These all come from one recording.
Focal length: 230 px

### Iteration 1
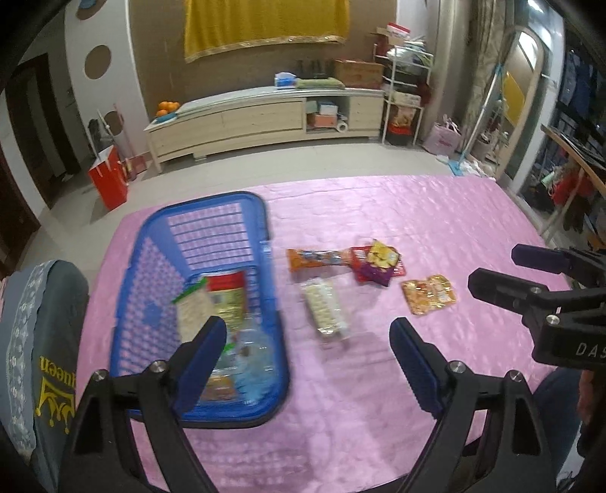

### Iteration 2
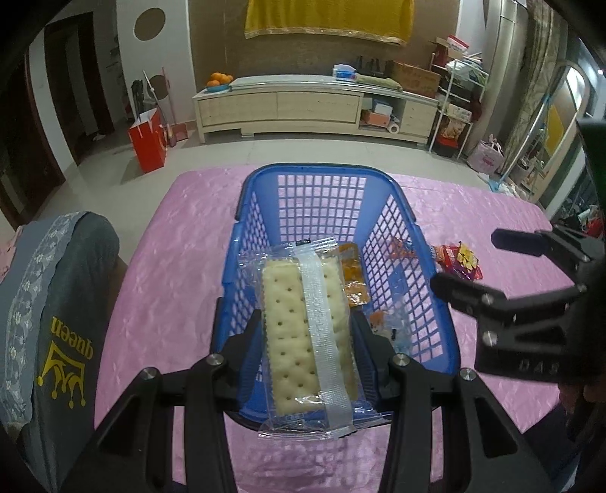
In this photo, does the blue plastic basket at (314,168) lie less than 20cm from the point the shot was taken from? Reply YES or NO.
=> NO
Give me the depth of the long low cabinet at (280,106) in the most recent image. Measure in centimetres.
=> 124.8
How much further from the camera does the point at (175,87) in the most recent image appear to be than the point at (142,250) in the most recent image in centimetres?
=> 91.5
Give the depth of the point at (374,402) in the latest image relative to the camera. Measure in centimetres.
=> 6.5
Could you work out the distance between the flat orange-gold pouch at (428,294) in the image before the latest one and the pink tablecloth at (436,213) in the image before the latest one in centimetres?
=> 21.6
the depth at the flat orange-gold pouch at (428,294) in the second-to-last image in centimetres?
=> 32.1
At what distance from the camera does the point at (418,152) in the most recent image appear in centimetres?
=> 142.3
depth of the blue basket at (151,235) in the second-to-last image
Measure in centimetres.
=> 25.8
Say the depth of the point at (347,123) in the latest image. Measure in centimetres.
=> 136.5
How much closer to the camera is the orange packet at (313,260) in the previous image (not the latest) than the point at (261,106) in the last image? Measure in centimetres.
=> 90.0
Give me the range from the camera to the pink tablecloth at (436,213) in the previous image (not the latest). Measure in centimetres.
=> 44.4
